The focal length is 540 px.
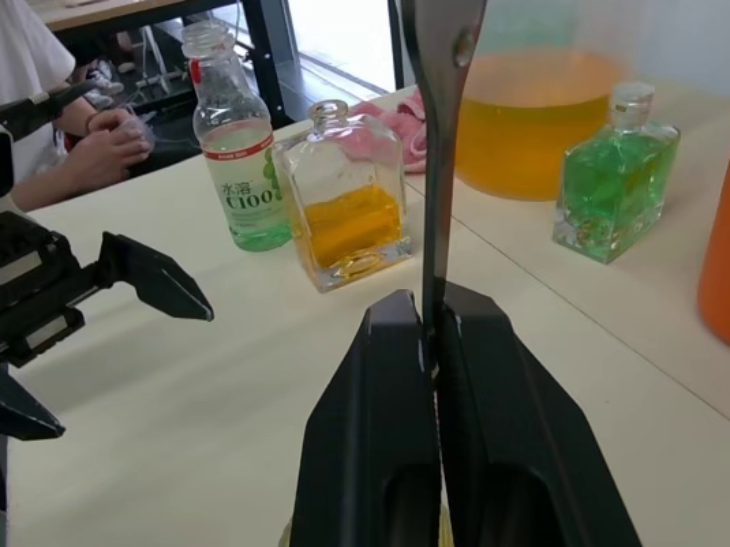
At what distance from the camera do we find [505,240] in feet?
1.557

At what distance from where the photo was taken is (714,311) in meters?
0.346

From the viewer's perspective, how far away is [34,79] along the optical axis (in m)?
1.051

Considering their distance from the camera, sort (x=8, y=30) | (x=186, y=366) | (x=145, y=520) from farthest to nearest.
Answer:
1. (x=8, y=30)
2. (x=186, y=366)
3. (x=145, y=520)

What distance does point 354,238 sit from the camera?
1.421 ft

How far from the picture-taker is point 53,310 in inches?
9.88

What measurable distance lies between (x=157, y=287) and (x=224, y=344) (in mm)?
147

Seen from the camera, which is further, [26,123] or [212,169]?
[212,169]

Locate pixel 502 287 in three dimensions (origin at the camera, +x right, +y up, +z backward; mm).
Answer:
(109, -11, -428)

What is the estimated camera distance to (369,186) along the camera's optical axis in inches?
16.50

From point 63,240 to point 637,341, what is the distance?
0.354 m

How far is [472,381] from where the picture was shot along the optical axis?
67 millimetres

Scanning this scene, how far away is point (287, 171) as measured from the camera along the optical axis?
0.405 m

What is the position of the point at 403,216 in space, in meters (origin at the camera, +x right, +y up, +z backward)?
(0.031, 0.048, -0.448)

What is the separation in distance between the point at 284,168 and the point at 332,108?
6.0cm

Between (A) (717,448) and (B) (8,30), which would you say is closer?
(A) (717,448)

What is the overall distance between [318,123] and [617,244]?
25.9 centimetres

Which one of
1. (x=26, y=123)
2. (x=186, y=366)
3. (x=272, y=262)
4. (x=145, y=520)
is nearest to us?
(x=26, y=123)

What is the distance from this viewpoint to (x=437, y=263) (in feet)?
0.260

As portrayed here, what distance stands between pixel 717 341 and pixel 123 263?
1.227 feet

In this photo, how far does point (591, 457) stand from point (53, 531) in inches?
13.58

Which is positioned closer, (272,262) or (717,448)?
(717,448)

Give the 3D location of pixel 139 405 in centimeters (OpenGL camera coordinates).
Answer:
(-15.6, -9.2, -37.4)
